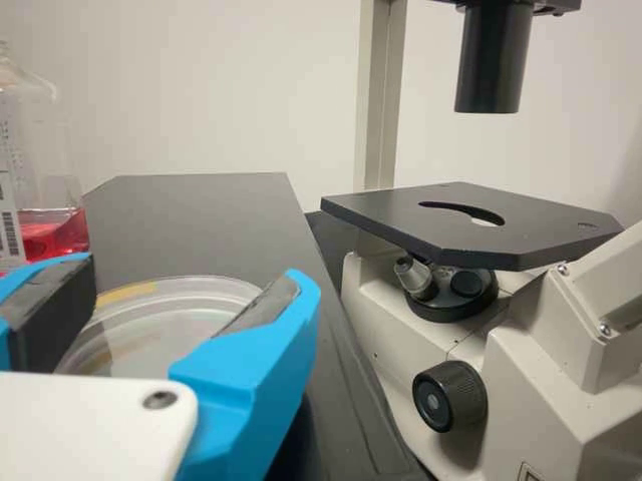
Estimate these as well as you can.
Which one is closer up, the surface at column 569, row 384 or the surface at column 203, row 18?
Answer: The surface at column 569, row 384.
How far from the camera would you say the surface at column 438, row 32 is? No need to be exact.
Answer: Approx. 84 centimeters.
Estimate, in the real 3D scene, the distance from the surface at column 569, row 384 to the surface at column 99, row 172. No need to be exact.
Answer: Approx. 95 centimeters.
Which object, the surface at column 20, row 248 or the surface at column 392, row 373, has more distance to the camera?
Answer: The surface at column 392, row 373.
